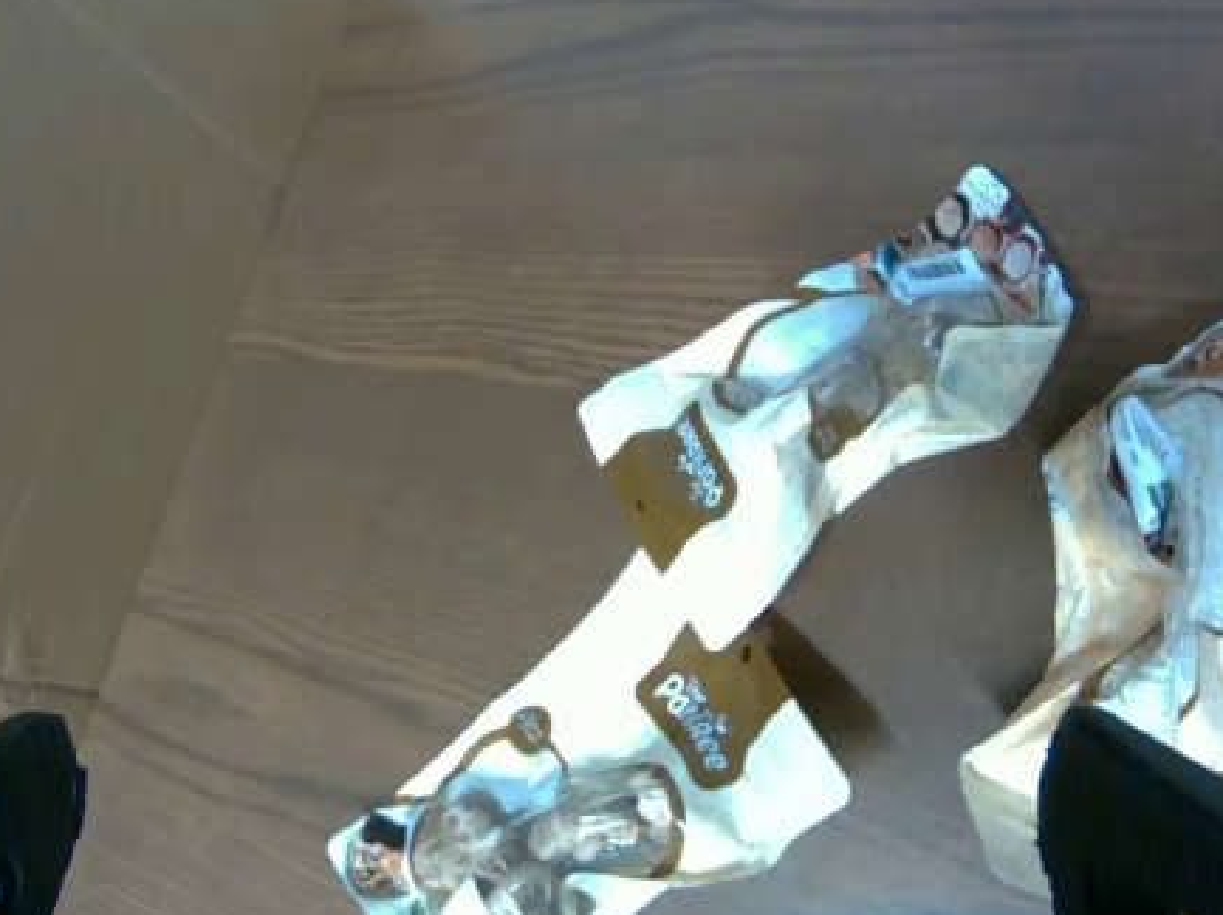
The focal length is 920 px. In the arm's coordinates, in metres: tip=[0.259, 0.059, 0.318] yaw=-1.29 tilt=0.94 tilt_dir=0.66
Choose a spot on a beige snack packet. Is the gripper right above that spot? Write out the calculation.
Beige snack packet: at (874, 371)
Spot straight below the gripper: (887, 811)
Error right in the image ≈ 0.023 m
Error up in the image ≈ 0.178 m
Image right, in the arm's axes = (cos(yaw), sin(yaw)) = (cos(-1.29), sin(-1.29)) = (0.277, -0.961)
Image up, in the arm's axes = (-sin(yaw), cos(yaw)) = (0.961, 0.277)
Move = error right × image right + error up × image up = 0.023 × (0.277, -0.961) + 0.178 × (0.961, 0.277) = (0.177, 0.027) m
Target = tip + move = (0.259, 0.059) + (0.177, 0.027) = (0.436, 0.086) m
Length of the move = √(0.177² + 0.027²) = 0.179 m
Lined up (within 0.02 m)? 0.179 ≥ 0.02, so no
